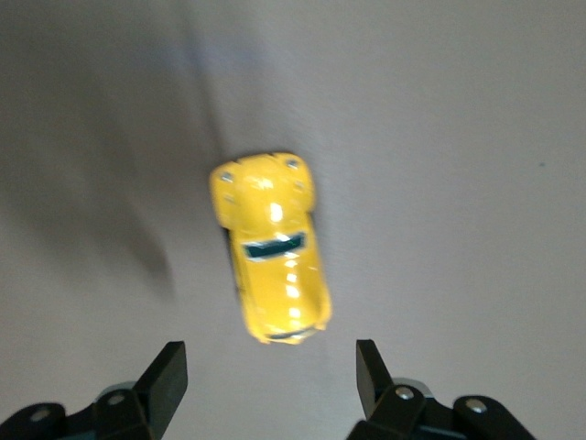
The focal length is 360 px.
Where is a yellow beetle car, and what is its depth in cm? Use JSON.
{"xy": [263, 194], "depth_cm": 16.0}
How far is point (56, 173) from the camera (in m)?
0.160
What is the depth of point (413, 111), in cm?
18.2
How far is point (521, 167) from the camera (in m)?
0.203
